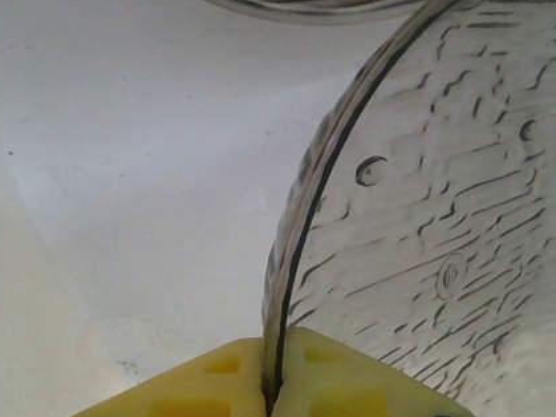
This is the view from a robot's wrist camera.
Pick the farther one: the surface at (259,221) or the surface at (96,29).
The surface at (259,221).
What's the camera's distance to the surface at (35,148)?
14.6 cm.
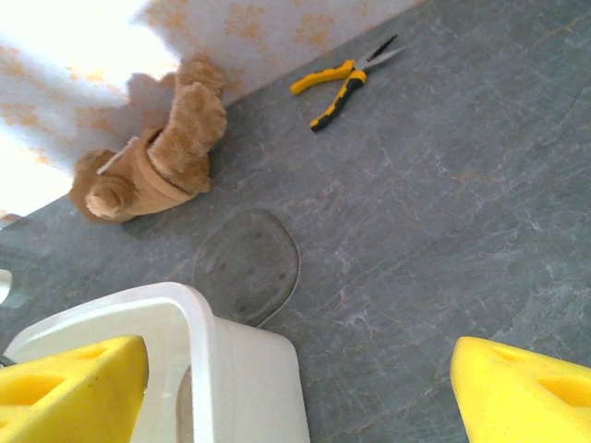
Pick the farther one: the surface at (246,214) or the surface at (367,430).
The surface at (246,214).
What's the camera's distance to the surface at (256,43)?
49.5 cm.
